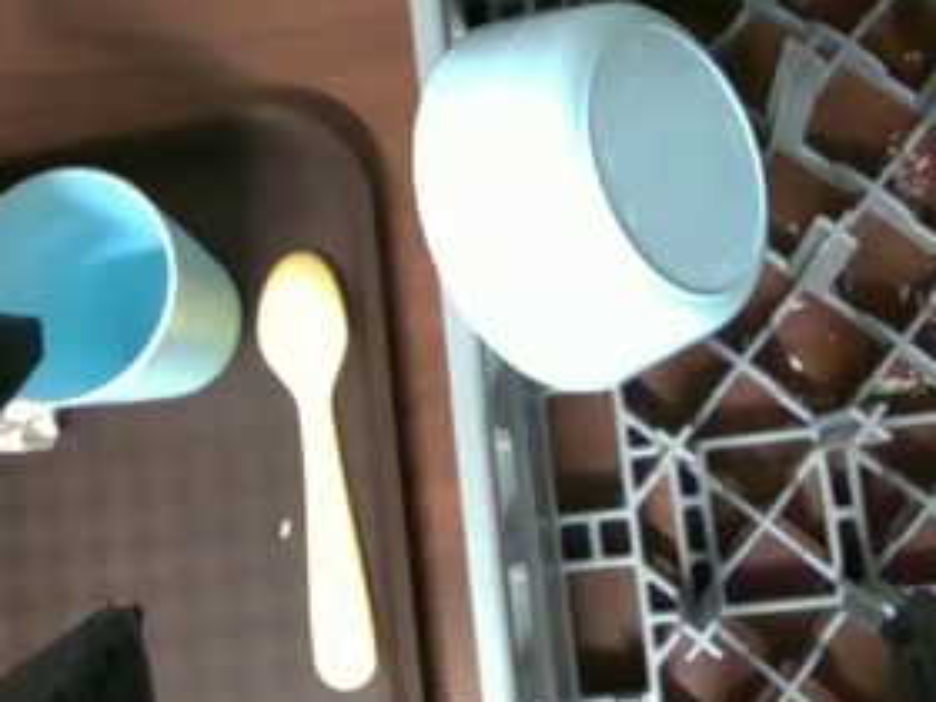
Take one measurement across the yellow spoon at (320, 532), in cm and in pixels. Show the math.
True size ≈ 15.8 cm
Edge pixels: (295, 256), (335, 685)
Size in pixels = √((335 - 295)² + (685 - 256)²) = 431 px
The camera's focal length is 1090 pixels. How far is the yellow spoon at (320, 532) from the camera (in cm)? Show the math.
Depth = focal length · true size / size in pixels = 1090 · 15.8 / 431 = 40.0 cm
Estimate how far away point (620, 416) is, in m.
0.379
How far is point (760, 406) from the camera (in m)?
0.375
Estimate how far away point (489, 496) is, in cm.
29.8
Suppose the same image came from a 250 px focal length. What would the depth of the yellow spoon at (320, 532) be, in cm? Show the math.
Depth = focal length · true size / size in pixels = 250 · 15.8 / 431 = 9.2 cm
